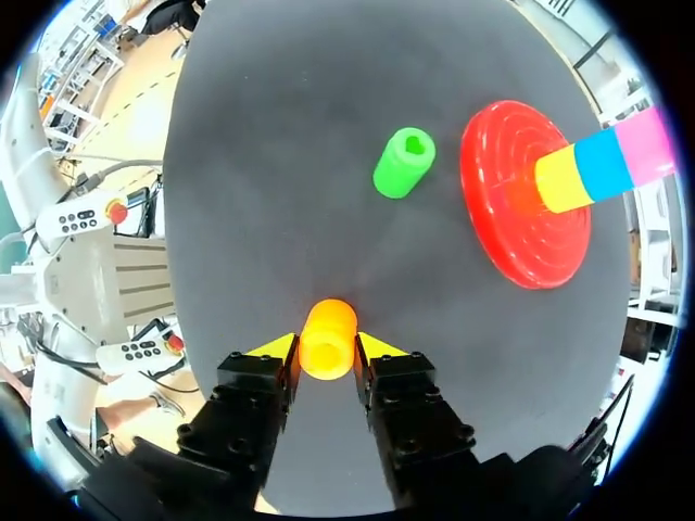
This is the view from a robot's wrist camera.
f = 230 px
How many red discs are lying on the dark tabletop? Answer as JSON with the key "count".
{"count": 1}

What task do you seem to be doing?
Stacking coloured cylinders on a stand

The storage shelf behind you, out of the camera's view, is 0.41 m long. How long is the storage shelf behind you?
The storage shelf behind you is 0.41 m long.

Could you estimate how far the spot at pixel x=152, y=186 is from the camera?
0.615 metres.

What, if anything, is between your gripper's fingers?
An orange cylinder

